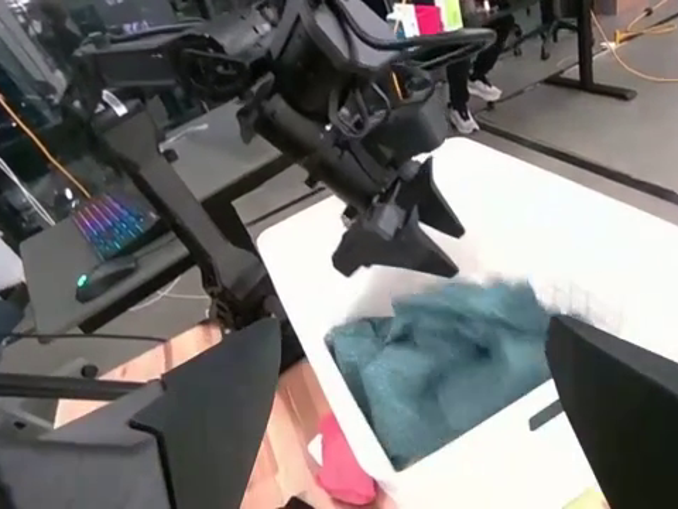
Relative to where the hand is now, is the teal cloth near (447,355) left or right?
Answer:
Right
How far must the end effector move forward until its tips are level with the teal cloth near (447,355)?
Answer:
13.6 inches
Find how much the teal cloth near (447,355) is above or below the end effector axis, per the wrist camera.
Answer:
9.1 inches down
